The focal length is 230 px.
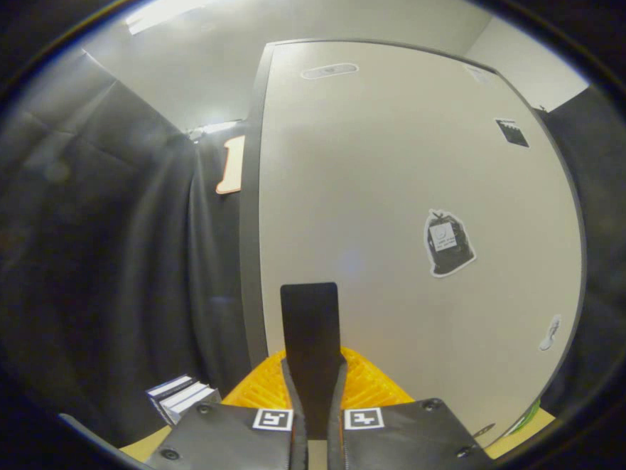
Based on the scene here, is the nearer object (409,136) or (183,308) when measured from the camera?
(409,136)

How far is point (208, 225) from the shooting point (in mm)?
790

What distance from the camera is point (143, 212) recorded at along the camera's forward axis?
2.054 ft

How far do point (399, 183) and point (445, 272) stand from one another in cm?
8.1

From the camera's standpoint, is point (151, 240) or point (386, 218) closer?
point (386, 218)

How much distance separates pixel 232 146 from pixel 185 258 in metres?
0.526

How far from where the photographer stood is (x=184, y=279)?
747mm

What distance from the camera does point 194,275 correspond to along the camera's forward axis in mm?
753

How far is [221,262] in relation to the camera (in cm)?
75.6

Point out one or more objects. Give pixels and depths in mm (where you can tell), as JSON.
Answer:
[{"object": "small black square sticker", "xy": [511, 132]}, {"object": "light wooden counter", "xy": [148, 445]}, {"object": "bright strip light", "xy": [195, 3]}, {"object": "dark bag-shaped sticker", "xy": [448, 242]}, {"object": "small pale sticker", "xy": [550, 332]}, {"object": "shoe cabinet door", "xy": [401, 200], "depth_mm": 157}]

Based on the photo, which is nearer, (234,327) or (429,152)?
(429,152)

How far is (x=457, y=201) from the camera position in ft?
0.489

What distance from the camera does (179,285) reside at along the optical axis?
72.1 cm

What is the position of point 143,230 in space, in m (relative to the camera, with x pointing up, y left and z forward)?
(0.029, 0.559, 0.619)

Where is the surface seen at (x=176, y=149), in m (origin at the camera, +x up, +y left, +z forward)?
(0.410, 0.556, 0.774)

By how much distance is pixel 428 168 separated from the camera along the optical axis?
15.7cm

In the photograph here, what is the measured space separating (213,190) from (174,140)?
319 millimetres

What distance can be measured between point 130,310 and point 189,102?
179.0cm
